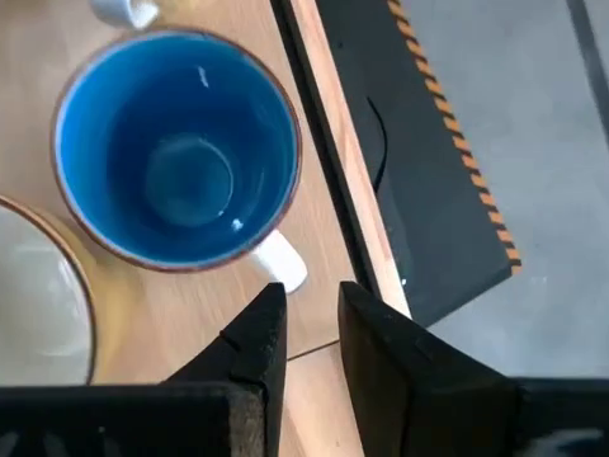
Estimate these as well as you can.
Ignore everything else; how wide is the blue-glazed round mug?
a: 8.5 centimetres b: 27.3 centimetres c: 15.3 centimetres
a: 8.5 centimetres
What's the camera's distance to the blue-glazed round mug?
a: 10.8 centimetres b: 23.3 centimetres
b: 23.3 centimetres
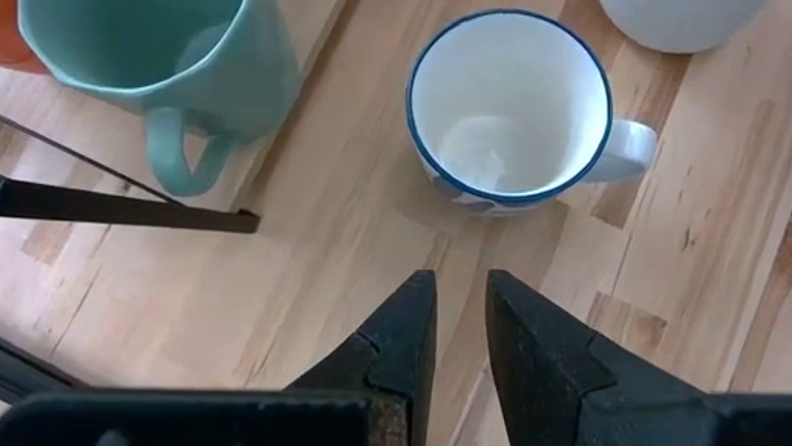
Ignore everything else; how wide is the blue-rimmed mug?
a: 17.5 centimetres b: 8.4 centimetres
b: 8.4 centimetres
What's the camera's distance to the blue-rimmed mug?
a: 61.6 centimetres b: 131.5 centimetres c: 280.9 centimetres d: 28.8 centimetres
d: 28.8 centimetres
